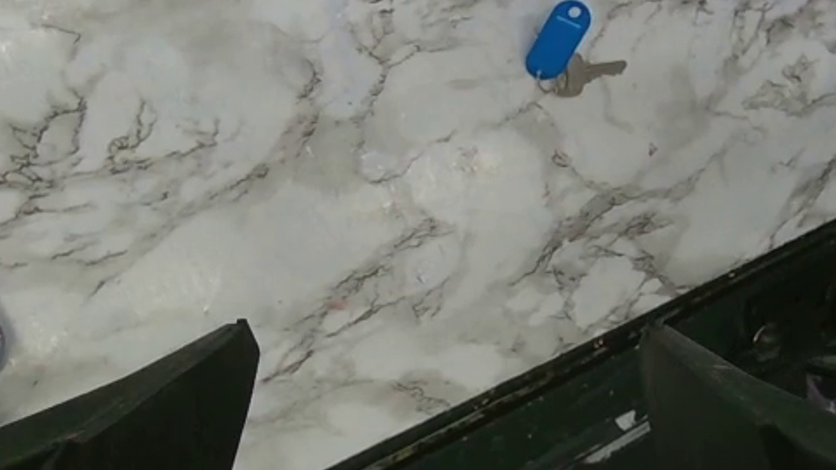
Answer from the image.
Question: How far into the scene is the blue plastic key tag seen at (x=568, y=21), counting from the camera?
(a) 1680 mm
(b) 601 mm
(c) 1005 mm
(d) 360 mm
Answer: d

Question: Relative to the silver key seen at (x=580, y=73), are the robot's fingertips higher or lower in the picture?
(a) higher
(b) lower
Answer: b

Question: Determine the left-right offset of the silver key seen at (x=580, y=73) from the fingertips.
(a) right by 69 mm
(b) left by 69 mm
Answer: a

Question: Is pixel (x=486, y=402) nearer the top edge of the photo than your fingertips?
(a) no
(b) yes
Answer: a

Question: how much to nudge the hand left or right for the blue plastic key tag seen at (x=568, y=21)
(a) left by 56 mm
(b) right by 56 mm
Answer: b

